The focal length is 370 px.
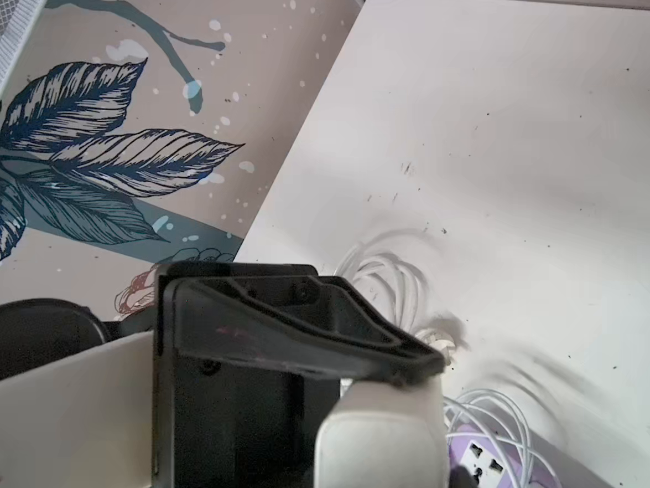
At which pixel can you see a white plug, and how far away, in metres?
[376,444], 0.071 metres

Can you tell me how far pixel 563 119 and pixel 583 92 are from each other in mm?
29

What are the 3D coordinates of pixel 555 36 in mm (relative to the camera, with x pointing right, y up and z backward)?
(245, 206, -372)

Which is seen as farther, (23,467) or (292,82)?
(292,82)

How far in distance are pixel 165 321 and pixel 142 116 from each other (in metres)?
0.511

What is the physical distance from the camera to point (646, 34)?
0.310m

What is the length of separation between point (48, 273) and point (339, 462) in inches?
24.90

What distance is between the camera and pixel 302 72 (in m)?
0.666

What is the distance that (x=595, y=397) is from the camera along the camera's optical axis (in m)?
0.261

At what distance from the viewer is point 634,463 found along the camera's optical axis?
233 mm

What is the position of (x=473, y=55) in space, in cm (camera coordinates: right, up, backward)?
(18.0, 21.0, -43.7)

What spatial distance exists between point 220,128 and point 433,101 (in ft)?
1.112

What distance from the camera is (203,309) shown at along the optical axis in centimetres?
12.0

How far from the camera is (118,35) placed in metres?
0.525

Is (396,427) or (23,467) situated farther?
(23,467)

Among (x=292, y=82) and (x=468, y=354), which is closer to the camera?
(x=468, y=354)

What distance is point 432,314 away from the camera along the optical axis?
0.379 m

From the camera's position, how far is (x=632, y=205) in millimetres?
280
